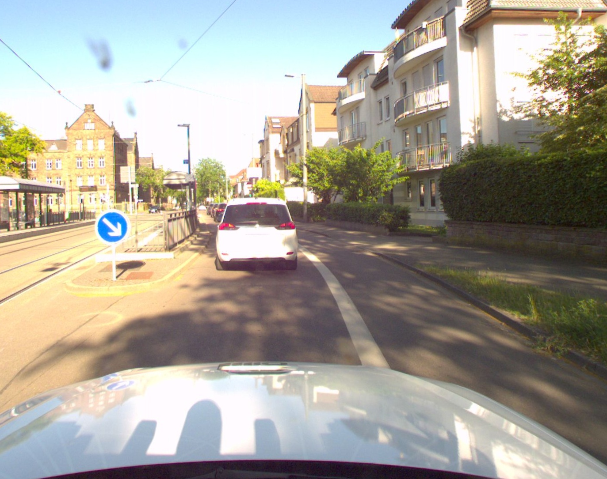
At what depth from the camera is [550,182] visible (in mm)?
9773

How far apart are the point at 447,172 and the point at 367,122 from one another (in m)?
16.9

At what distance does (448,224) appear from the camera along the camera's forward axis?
13502 mm

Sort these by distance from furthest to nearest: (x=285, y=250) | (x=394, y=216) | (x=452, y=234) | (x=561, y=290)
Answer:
(x=394, y=216) > (x=452, y=234) > (x=285, y=250) > (x=561, y=290)

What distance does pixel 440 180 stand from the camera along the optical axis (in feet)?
44.1

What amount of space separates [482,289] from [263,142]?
6042 cm

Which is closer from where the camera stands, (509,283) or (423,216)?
(509,283)

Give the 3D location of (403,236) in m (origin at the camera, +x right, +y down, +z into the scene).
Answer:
(3.71, -0.18, 17.22)

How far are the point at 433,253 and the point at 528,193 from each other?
256 centimetres

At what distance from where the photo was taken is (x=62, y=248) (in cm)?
1523

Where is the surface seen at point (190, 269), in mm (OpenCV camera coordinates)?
(-2614, 680, 9563)

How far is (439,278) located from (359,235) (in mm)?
9856

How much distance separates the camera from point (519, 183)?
10.4 m

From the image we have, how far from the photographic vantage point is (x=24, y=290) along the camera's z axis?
7.67m

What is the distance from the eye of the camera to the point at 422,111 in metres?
21.2

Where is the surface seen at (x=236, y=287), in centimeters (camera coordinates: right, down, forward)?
(-127, 85, 780)

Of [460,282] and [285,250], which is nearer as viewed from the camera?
[460,282]

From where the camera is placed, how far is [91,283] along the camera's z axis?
7408mm

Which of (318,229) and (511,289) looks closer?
(511,289)

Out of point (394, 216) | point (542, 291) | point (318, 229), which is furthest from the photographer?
point (318, 229)

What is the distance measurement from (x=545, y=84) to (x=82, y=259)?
1602 cm

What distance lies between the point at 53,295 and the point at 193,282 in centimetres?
246

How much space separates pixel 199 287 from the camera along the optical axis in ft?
25.4
